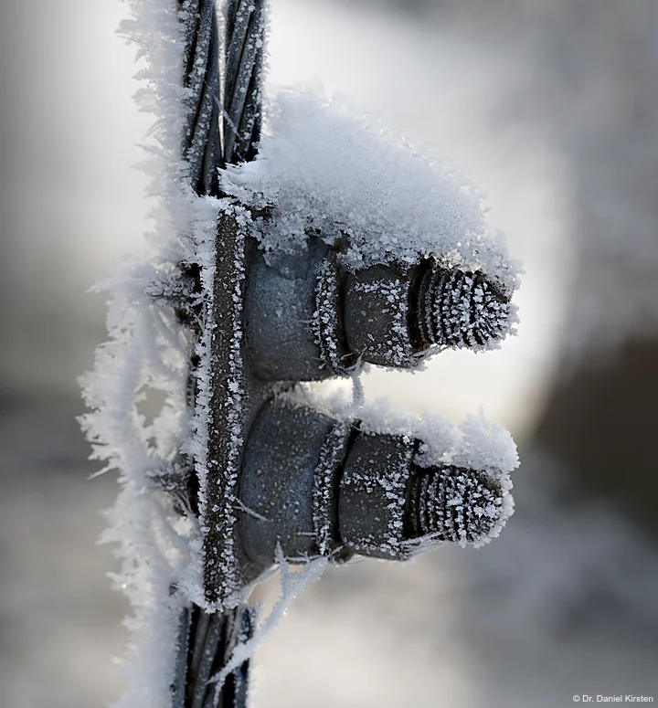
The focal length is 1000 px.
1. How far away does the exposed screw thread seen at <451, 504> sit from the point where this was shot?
11 cm
